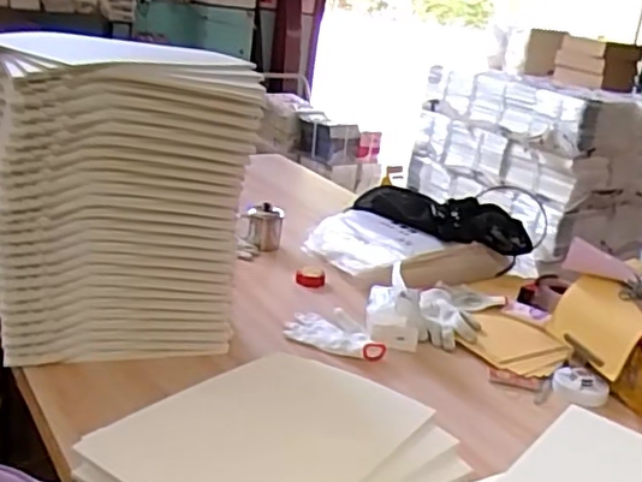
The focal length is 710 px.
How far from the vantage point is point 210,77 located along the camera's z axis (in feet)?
3.723

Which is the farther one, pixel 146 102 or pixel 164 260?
pixel 164 260

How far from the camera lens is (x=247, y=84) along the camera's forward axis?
1187 mm

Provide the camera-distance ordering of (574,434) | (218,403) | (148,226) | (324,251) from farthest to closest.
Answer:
1. (324,251)
2. (148,226)
3. (218,403)
4. (574,434)

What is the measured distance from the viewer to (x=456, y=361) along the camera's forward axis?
4.678 feet

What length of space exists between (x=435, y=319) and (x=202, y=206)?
23.34 inches

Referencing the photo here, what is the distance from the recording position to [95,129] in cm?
105.0

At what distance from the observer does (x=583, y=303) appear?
142.7 cm

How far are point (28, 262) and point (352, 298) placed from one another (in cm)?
75.6

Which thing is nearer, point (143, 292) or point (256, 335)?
point (143, 292)

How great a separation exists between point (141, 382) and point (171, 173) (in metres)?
0.368

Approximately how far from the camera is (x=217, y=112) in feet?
3.709

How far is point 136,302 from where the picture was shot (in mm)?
1224

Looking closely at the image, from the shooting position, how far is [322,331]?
1433mm

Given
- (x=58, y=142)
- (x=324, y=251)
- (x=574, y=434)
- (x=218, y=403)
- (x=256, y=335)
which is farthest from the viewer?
(x=324, y=251)

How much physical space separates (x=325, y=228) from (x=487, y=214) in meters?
0.430

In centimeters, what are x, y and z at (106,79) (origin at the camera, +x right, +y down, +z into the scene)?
(-31.2, -23.4, 103.2)

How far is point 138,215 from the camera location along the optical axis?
3.816 feet

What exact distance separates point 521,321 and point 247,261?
671mm

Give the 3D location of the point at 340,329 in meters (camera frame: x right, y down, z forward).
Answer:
(0.040, 0.179, 1.436)

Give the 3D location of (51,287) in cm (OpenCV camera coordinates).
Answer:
(-44.2, 7.7, 115.6)

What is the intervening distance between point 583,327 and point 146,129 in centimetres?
91.6
